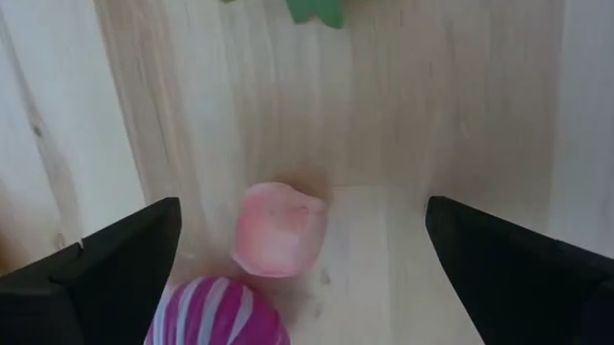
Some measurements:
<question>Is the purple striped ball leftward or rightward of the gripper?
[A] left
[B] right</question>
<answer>A</answer>
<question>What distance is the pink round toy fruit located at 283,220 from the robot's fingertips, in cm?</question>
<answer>0.8 cm</answer>
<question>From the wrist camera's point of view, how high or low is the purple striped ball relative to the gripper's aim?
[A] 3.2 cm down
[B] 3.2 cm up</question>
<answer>A</answer>
